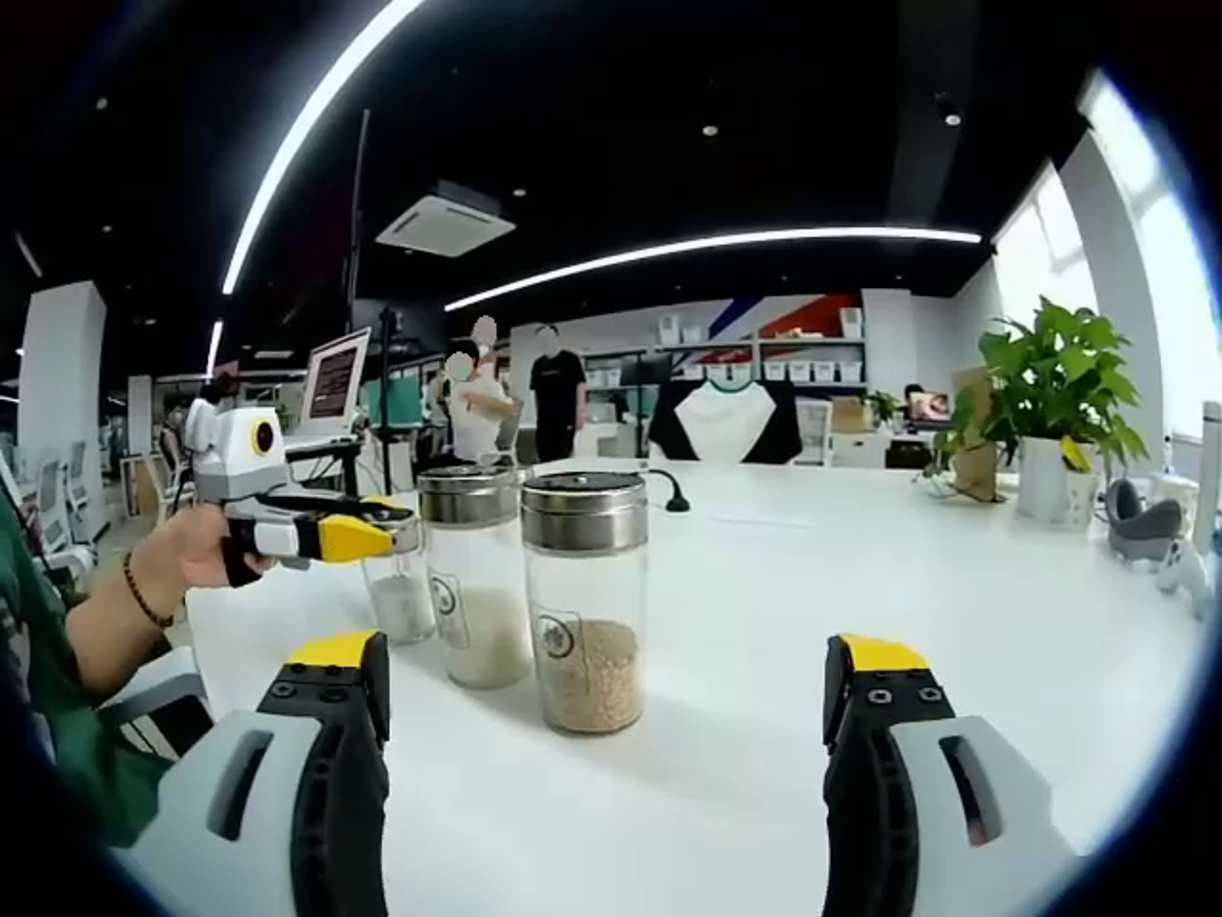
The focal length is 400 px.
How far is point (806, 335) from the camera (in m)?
4.306
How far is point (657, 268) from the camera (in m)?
4.707
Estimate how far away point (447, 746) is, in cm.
14.5
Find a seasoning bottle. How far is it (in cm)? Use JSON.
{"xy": [587, 516], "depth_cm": 14.4}
